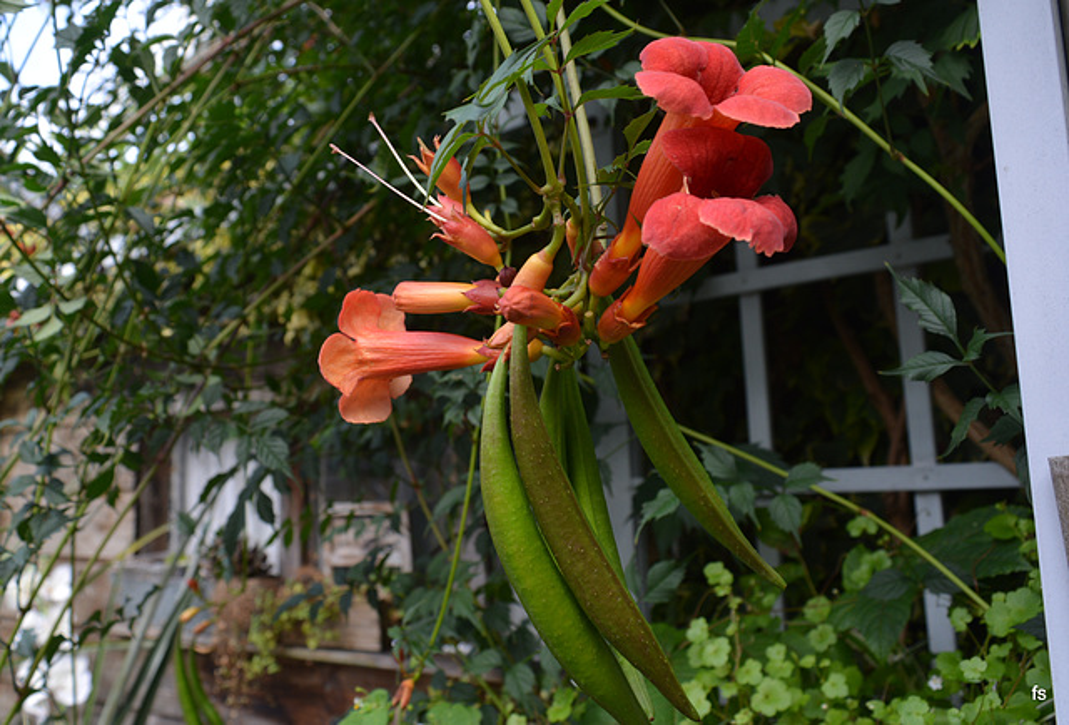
Looking at the green leaf seen at (926, 366) and the flower petal seen at (719, 161), the camera sits closer to the flower petal.
The flower petal seen at (719, 161) and the trumpet vine flower seen at (694, 106) sit about 2 cm from each other.
The estimated depth of the trumpet vine flower seen at (694, 106) from the camera is 26 cm.
The distance from the camera to the long green seed pod seen at (580, 537) is 25 cm.
The camera sees the spot at pixel (481, 236) at a depth of 31 cm.
